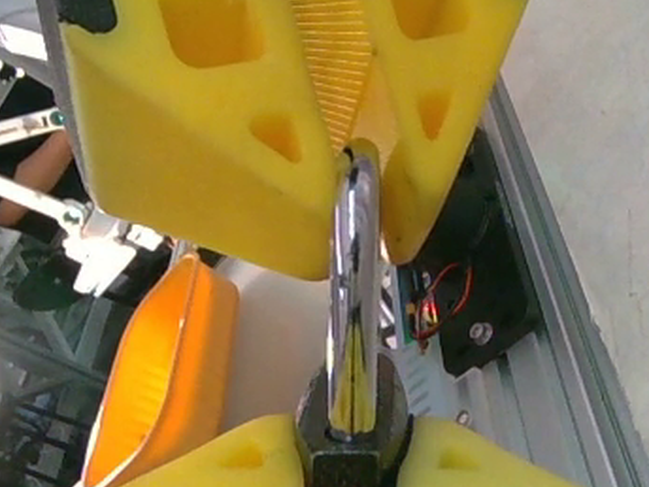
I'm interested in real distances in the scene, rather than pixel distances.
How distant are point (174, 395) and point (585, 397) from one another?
385 mm

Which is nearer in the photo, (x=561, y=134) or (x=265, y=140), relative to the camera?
(x=265, y=140)

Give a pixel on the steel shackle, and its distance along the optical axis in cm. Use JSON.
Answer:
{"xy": [348, 274], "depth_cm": 8.0}

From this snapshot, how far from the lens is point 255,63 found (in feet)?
0.27

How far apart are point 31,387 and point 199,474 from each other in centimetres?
357.1

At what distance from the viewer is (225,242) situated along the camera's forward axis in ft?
0.31

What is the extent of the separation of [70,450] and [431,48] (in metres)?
3.39

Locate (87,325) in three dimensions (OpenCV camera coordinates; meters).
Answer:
(-1.111, 0.379, 3.537)

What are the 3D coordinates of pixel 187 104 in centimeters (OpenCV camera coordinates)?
(-1.5, -1.5, 7.9)

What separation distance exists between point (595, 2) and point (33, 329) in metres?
3.40

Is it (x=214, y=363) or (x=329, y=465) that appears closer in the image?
(x=329, y=465)

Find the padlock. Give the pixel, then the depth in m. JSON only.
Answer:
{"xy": [346, 350], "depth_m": 0.079}

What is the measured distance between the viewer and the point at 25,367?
339.9 centimetres

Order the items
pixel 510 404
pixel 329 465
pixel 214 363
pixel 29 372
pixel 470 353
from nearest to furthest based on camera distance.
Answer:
pixel 329 465, pixel 510 404, pixel 470 353, pixel 214 363, pixel 29 372

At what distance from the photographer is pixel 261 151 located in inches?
3.20

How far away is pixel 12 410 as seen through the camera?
315.0 cm

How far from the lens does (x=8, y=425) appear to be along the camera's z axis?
310.8 centimetres

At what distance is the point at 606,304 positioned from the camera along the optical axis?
0.38 meters

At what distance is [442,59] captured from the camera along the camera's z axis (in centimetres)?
9.0
